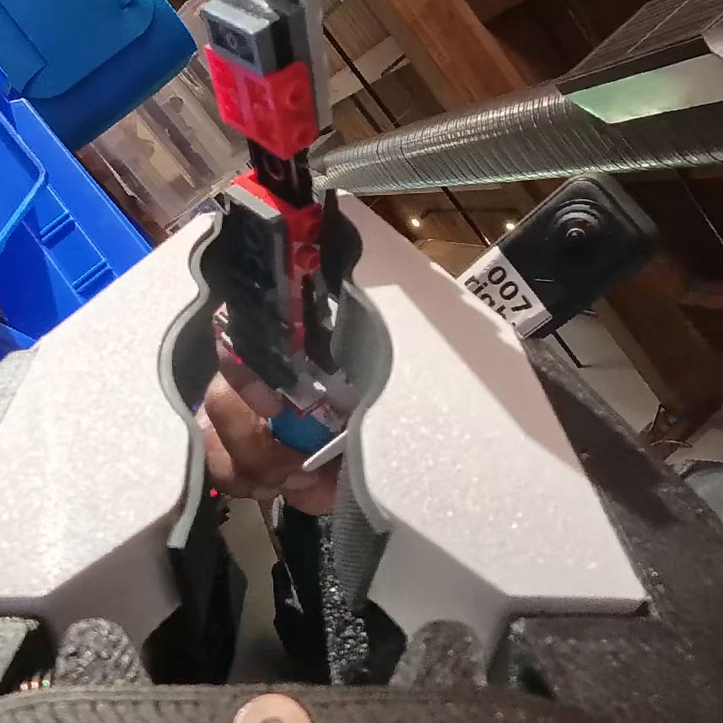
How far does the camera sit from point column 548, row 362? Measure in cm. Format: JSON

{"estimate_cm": 9.6}

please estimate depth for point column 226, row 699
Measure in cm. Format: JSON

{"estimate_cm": 5.5}

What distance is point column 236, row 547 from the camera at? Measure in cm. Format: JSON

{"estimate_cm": 44.0}

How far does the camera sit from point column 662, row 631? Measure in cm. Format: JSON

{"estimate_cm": 6.9}

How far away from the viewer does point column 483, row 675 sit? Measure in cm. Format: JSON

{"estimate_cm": 7.1}

